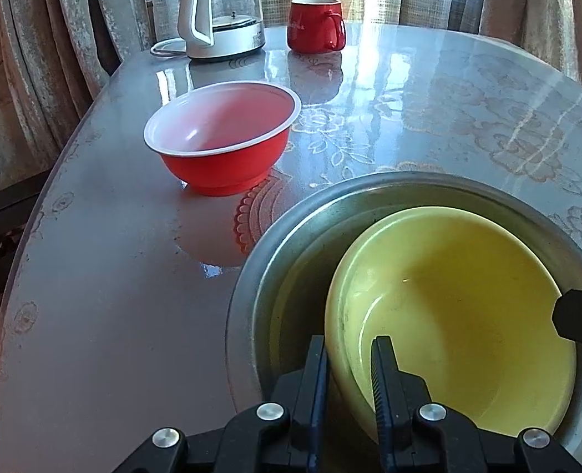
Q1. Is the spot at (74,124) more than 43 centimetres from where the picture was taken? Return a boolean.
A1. true

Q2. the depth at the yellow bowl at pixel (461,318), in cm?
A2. 14.7

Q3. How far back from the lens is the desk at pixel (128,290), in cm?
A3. 19.7

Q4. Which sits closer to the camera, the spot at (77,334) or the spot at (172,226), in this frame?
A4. spot at (77,334)

